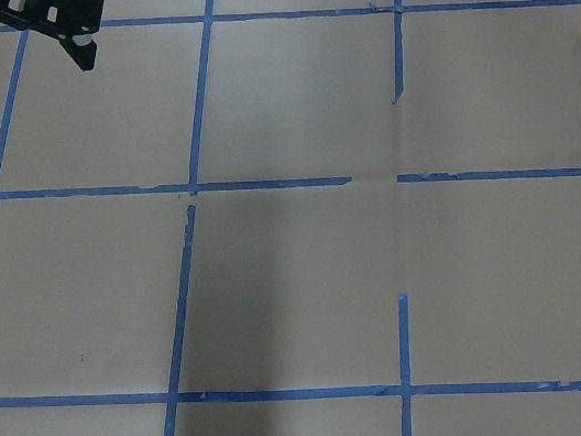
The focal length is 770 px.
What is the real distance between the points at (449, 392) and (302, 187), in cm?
28.3
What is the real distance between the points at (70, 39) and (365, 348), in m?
0.446
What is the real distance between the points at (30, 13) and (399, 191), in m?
0.484
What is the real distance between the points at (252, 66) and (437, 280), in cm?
35.6
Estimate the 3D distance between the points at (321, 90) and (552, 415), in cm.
45.8
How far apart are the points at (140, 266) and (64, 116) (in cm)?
23.0
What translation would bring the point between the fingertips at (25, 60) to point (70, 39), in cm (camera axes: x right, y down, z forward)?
4.6, -0.7, -3.6
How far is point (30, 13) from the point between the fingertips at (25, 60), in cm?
7.8
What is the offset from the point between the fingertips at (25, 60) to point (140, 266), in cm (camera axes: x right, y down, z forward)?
-2.6, 17.5, 33.1
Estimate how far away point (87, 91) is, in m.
0.957
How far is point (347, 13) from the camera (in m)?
0.983
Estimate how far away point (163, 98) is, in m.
0.947
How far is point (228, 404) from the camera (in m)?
0.791
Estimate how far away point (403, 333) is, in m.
0.807
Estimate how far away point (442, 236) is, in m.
0.854
